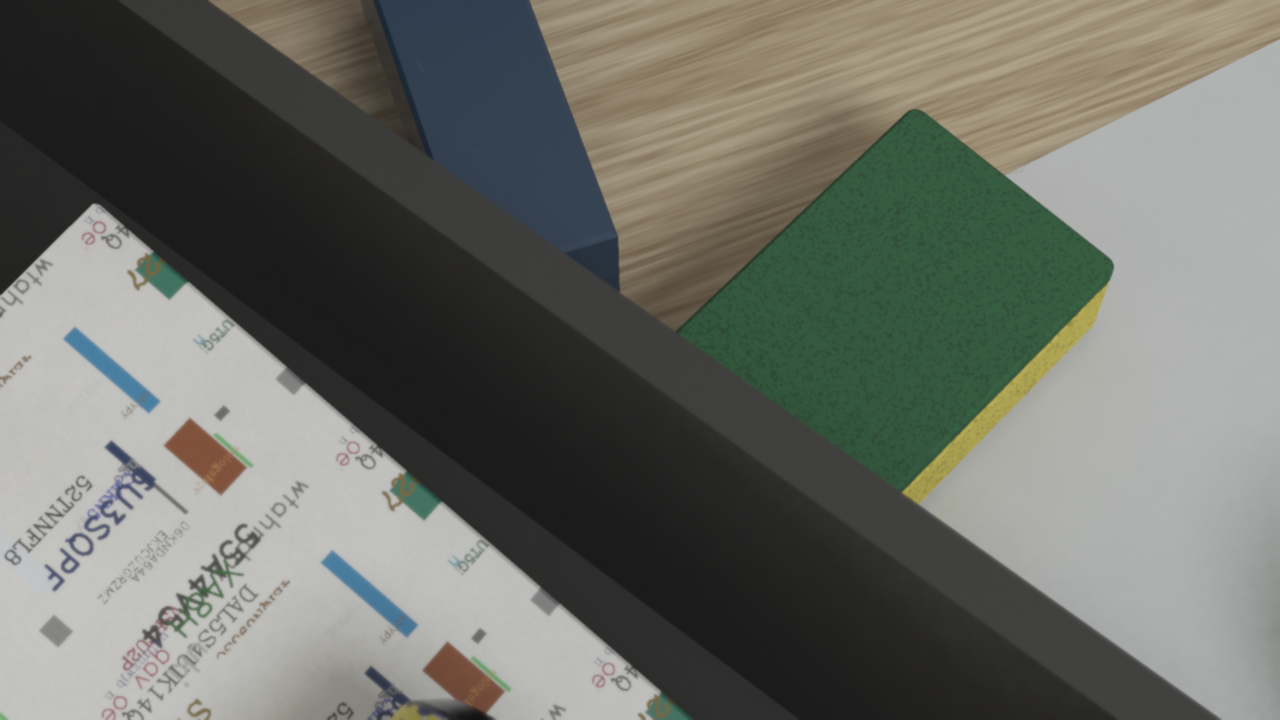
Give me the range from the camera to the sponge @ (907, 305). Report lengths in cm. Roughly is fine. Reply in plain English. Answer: That's 54 cm.
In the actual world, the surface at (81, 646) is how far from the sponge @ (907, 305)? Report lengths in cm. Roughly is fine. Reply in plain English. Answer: They're about 20 cm apart.
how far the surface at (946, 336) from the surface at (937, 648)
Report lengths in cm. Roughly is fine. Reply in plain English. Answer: approx 11 cm
